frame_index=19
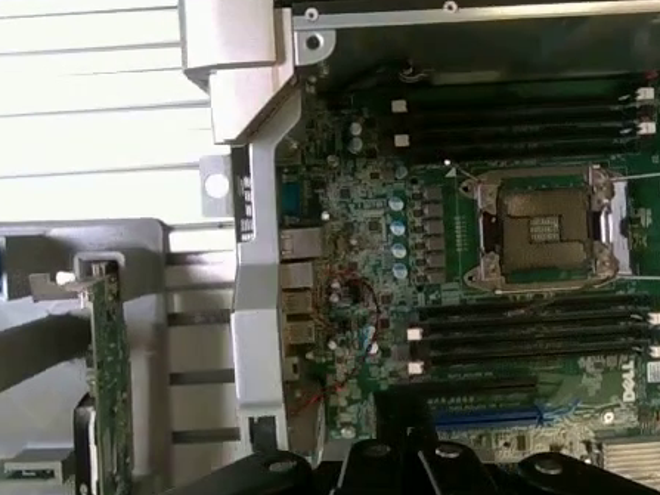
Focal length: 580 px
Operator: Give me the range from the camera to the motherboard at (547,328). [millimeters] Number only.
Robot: 360
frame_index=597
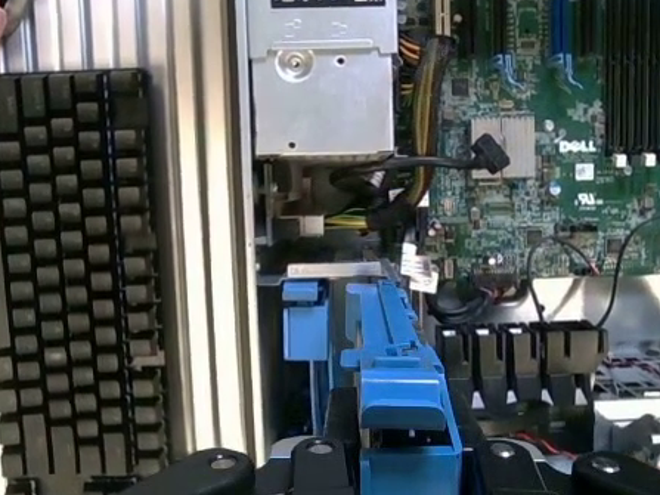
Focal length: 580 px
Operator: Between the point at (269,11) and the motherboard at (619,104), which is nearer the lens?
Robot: point at (269,11)
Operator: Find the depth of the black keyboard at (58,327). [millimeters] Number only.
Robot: 414
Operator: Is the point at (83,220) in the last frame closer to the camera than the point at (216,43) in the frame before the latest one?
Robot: no
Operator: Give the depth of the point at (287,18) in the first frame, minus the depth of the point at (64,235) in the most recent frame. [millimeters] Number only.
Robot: -195
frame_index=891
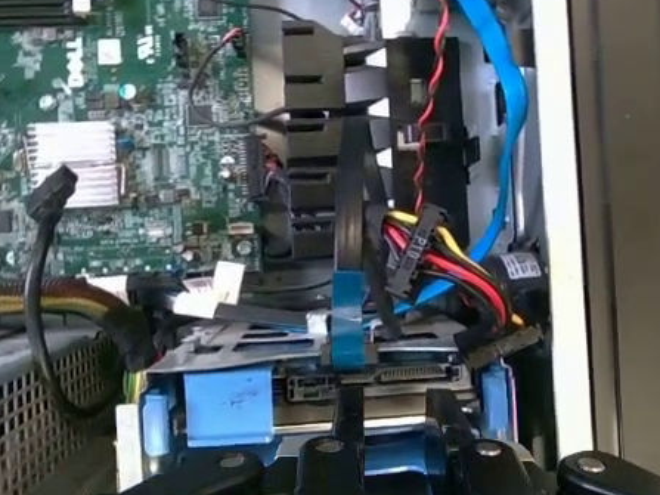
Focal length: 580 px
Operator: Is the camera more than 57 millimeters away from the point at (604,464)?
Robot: yes
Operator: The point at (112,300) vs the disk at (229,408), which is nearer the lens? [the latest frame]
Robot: disk at (229,408)
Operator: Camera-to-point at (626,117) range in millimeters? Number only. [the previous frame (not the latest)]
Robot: 399
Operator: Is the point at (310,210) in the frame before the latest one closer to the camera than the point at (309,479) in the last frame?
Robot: no
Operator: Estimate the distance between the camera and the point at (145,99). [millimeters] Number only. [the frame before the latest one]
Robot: 407
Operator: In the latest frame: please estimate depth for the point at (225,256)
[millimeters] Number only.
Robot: 319
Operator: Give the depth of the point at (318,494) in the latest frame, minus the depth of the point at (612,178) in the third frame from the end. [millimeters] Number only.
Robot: -257
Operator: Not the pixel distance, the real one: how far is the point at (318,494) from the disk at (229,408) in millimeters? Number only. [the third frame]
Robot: 95
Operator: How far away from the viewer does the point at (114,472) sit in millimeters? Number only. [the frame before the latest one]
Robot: 421
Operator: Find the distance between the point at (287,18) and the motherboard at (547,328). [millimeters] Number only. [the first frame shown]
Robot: 252
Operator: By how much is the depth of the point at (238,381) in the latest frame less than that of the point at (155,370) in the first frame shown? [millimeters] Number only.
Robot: 209
